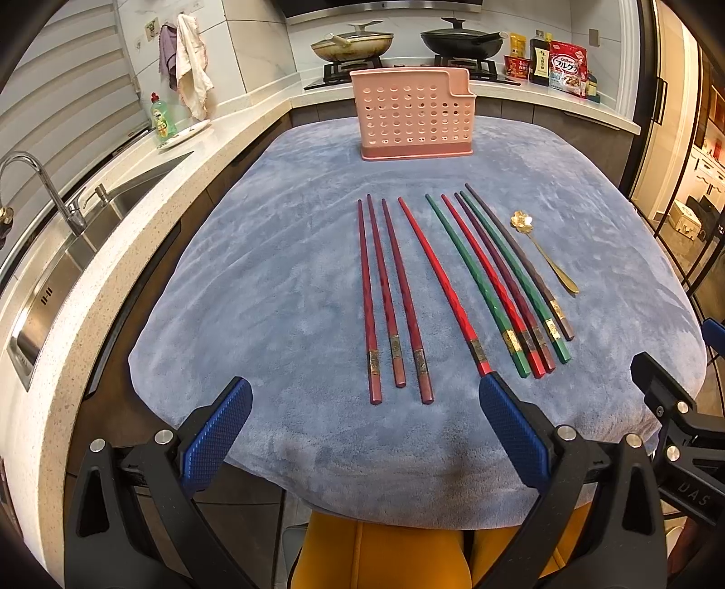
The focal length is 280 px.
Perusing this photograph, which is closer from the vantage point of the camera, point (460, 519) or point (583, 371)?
point (460, 519)

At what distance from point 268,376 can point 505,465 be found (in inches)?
7.24

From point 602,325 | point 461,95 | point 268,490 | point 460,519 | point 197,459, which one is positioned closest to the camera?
point 197,459

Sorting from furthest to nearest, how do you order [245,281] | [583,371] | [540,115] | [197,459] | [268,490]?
[540,115], [268,490], [245,281], [583,371], [197,459]

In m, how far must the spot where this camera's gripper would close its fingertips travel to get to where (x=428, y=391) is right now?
0.071

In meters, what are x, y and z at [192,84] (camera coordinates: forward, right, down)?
(0.593, -0.567, -0.693)

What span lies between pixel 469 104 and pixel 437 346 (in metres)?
0.366

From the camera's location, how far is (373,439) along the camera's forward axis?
0.166 meters

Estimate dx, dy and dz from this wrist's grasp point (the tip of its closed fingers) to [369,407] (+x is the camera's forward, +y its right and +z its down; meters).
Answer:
(0.049, 0.005, 0.042)

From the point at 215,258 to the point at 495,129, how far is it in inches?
23.26

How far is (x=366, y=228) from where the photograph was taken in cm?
29.5

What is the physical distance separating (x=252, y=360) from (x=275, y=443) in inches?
2.82

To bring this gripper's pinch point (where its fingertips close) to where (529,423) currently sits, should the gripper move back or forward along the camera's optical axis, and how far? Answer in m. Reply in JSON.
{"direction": "back", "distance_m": 0.059}

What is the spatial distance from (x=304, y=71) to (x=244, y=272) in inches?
52.97

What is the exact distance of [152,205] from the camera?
1.056ft

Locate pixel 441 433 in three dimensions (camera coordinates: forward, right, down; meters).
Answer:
(0.162, 0.051, 0.092)

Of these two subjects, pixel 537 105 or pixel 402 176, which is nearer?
pixel 402 176

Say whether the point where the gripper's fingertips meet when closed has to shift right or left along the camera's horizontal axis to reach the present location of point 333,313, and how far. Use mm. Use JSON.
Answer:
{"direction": "left", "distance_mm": 24}

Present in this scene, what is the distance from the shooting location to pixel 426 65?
0.953 metres

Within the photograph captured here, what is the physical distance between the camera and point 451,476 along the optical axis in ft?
0.476

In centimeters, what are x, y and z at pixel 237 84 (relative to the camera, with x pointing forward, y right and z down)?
(64.9, -41.1, -68.7)

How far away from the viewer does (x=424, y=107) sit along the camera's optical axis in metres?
0.330

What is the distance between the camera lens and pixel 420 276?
246 millimetres

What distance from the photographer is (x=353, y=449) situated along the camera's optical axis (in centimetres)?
16.4

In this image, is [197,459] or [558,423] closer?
[197,459]

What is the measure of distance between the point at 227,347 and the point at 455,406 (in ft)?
0.627

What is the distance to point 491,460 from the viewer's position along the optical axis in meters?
0.144
